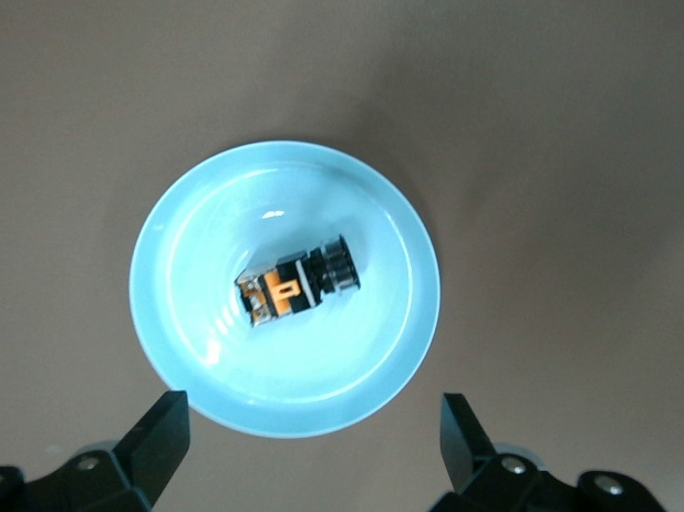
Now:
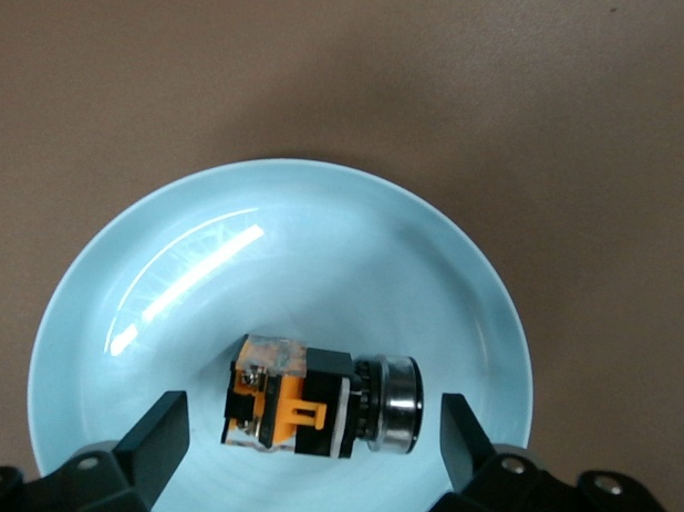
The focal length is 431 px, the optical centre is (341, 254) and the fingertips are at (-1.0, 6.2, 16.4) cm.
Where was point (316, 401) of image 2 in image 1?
[289, 280]
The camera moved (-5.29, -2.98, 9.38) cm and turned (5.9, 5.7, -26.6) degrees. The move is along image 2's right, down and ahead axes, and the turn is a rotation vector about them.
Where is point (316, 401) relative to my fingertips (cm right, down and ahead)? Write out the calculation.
In image 1: (289, 280)
Lens distortion: small
With the camera's turn undone = (289, 280) rotated by (-5.9, -5.7, 26.6) degrees = (229, 287)
Parallax in y = 287 - 401 = -114 px
Pixels from centre = 287 - 254 = 33 px
Depth = (focal length * move down - pixels from centre * move ahead) / parallax = (431 * (-2.98) - 33 * 9.38) / (-114) = (-1284.38 - 309.54) / (-114) = -1593.92 / (-114) = 14.0 cm
Right of the camera = (x - centre x) * depth / focal length = (316 - 341) * 14.0 / 431 = -0.8 cm
Down from the camera = (y - centre y) * depth / focal length = (401 - 254) * 14.0 / 431 = 4.8 cm
Offset = (right, down, depth) - fingertips = (-0.8, 4.8, 14.0) - (-1.0, 6.2, 16.4) = (0.2, -1.4, -2.4) cm
Would the fingertips close on that exact spot? maybe
